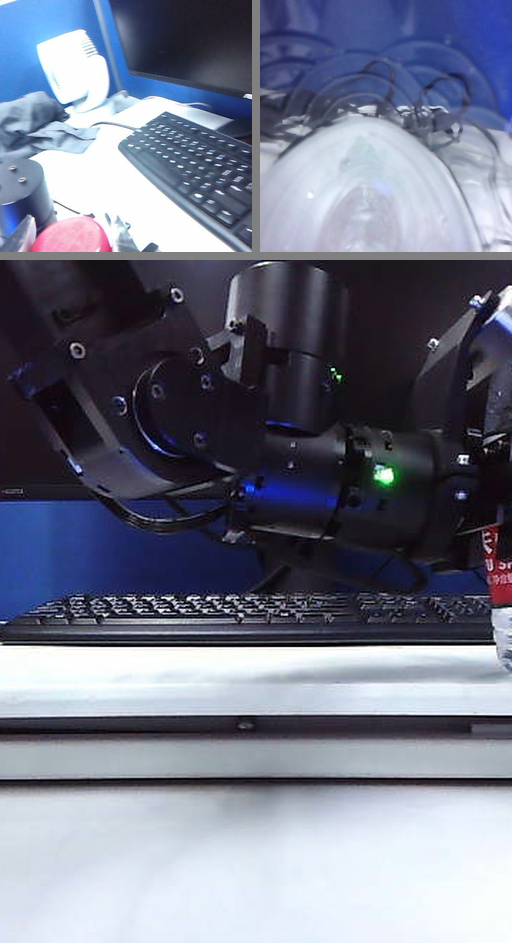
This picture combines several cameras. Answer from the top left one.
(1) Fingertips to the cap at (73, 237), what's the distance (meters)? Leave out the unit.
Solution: 0.011
